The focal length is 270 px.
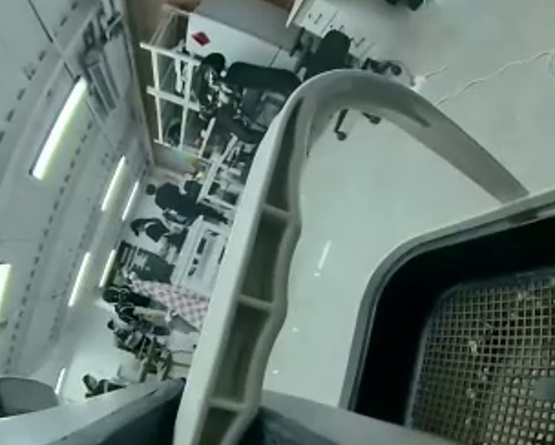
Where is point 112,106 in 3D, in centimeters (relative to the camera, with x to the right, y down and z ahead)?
(-251.0, -195.3, 372.5)

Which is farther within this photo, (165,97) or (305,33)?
(165,97)

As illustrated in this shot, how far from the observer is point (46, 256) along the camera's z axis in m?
3.371

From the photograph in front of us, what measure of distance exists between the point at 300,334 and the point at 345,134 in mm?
1532

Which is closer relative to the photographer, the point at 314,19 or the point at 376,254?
the point at 376,254

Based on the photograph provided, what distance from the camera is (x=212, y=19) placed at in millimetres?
2111

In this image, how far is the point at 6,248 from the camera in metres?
2.338

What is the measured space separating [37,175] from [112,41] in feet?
6.548

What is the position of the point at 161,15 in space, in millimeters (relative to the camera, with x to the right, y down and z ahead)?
(-1212, -2544, 2728)

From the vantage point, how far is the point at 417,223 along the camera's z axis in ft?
4.027

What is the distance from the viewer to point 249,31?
2225 millimetres

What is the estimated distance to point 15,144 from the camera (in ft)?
6.015

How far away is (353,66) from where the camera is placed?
7.460 feet

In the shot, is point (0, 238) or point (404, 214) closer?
point (404, 214)

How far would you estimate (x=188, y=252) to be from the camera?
1962 millimetres

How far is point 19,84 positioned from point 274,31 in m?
2.455

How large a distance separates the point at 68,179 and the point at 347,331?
4.559 m
